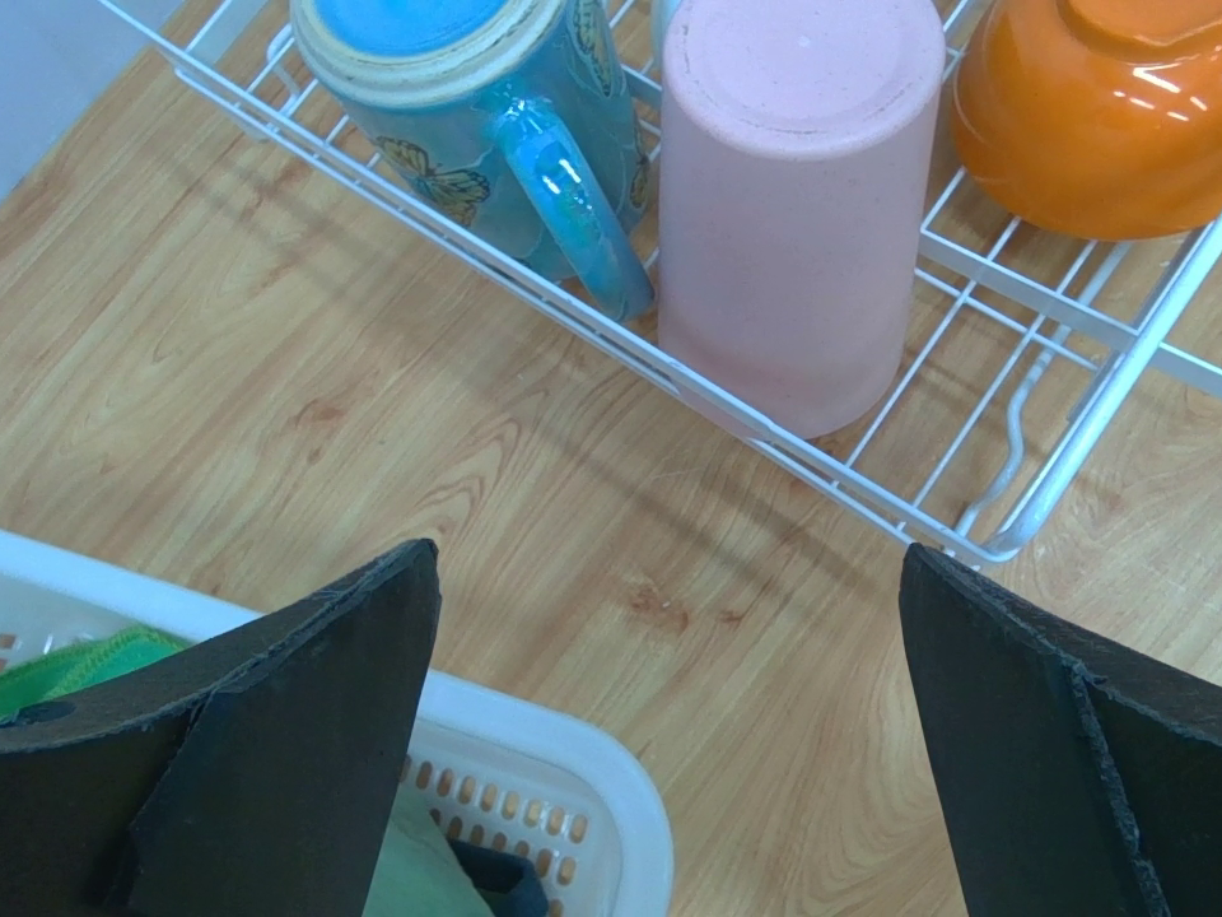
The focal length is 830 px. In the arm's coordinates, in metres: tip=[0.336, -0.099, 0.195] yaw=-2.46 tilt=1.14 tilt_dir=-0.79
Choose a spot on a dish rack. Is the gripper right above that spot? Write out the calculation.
Dish rack: pixel (1008, 462)
Where the gripper would land: (769, 634)
Error right in the image ≈ 0.094 m
Error up in the image ≈ 0.064 m
Image right, in the arm's axes = (cos(yaw), sin(yaw)) = (cos(-2.46), sin(-2.46)) = (-0.777, -0.630)
Image up, in the arm's axes = (-sin(yaw), cos(yaw)) = (0.630, -0.777)
Move = error right × image right + error up × image up = 0.094 × (-0.777, -0.630) + 0.064 × (0.630, -0.777) = (-0.033, -0.109) m
New position = tip + move = (0.336, -0.099) + (-0.033, -0.109) = (0.303, -0.208) m
Distance to move = √((-0.033)² + (-0.109)²) = 0.114 m
Lined up (within 0.02 m)? 0.114 ≥ 0.02, so no
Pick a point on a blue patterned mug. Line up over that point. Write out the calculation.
Blue patterned mug: pixel (476, 84)
Where the gripper would land: (769, 634)
Error right in the image ≈ -0.058 m
Error up in the image ≈ 0.132 m
Image right, in the arm's axes = (cos(yaw), sin(yaw)) = (cos(-2.46), sin(-2.46)) = (-0.777, -0.630)
Image up, in the arm's axes = (-sin(yaw), cos(yaw)) = (0.630, -0.777)
Move = error right × image right + error up × image up = -0.058 × (-0.777, -0.630) + 0.132 × (0.630, -0.777) = (0.128, -0.066) m
New position = tip + move = (0.336, -0.099) + (0.128, -0.066) = (0.464, -0.165) m
Distance to move = √(0.128² + (-0.066)²) = 0.144 m
Already lined up (within 0.02 m)? 0.144 ≥ 0.02, so no
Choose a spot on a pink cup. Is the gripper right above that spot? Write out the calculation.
Pink cup: pixel (798, 110)
Where the gripper would land: (769, 634)
Error right in the image ≈ 0.026 m
Error up in the image ≈ 0.097 m
Image right, in the arm's axes = (cos(yaw), sin(yaw)) = (cos(-2.46), sin(-2.46)) = (-0.777, -0.630)
Image up, in the arm's axes = (-sin(yaw), cos(yaw)) = (0.630, -0.777)
Move = error right × image right + error up × image up = 0.026 × (-0.777, -0.630) + 0.097 × (0.630, -0.777) = (0.041, -0.092) m
New position = tip + move = (0.336, -0.099) + (0.041, -0.092) = (0.377, -0.191) m
Distance to move = √(0.041² + (-0.092)²) = 0.101 m
Lined up (within 0.02 m)? 0.101 ≥ 0.02, so no
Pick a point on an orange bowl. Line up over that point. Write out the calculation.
Orange bowl: pixel (1127, 97)
Where the gripper would land: (769, 634)
Error right in the image ≈ 0.121 m
Error up in the image ≈ 0.152 m
Image right, in the arm's axes = (cos(yaw), sin(yaw)) = (cos(-2.46), sin(-2.46)) = (-0.777, -0.630)
Image up, in the arm's axes = (-sin(yaw), cos(yaw)) = (0.630, -0.777)
Move = error right × image right + error up × image up = 0.121 × (-0.777, -0.630) + 0.152 × (0.630, -0.777) = (0.002, -0.194) m
New position = tip + move = (0.336, -0.099) + (0.002, -0.194) = (0.338, -0.293) m
Distance to move = √(0.002² + (-0.194)²) = 0.194 m
Already lined up (within 0.02 m)? 0.194 ≥ 0.02, so no
